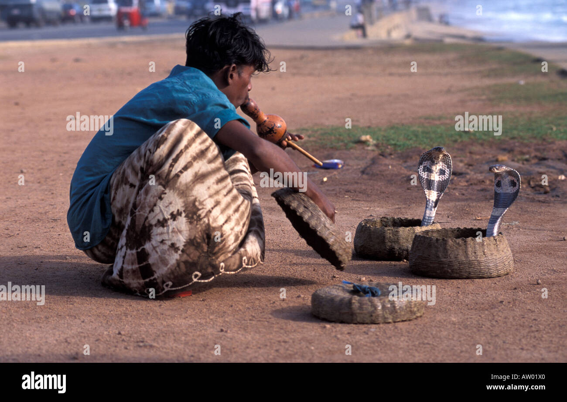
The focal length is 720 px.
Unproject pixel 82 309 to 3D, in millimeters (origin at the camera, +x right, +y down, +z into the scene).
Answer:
(-986, 533, 3521)

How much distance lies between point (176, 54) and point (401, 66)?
6.61 m

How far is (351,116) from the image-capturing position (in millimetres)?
10992

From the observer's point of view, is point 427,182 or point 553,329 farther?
point 427,182

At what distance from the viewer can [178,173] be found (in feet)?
11.0

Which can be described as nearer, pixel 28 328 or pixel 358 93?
pixel 28 328

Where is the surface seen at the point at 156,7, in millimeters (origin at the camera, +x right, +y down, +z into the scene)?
(-8753, -13407, 49531)

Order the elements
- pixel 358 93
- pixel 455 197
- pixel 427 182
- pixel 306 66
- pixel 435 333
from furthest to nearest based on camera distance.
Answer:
1. pixel 306 66
2. pixel 358 93
3. pixel 455 197
4. pixel 427 182
5. pixel 435 333

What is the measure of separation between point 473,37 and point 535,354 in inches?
1533

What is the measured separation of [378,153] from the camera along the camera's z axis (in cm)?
787

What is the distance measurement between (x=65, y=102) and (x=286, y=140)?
9032 mm

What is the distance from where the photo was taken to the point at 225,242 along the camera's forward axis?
351cm

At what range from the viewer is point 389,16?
4353cm

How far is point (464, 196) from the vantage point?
20.0 ft

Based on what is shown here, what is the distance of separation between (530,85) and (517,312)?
11347mm

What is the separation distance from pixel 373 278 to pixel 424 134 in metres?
5.15

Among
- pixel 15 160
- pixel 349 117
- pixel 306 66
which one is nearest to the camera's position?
pixel 15 160

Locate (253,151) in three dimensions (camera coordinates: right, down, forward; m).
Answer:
(-0.14, -0.24, 3.41)

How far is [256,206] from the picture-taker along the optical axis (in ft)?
12.7

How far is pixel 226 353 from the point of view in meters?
2.91

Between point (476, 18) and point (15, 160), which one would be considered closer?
point (15, 160)

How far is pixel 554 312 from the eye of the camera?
3.38 m

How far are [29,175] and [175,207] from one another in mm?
4362
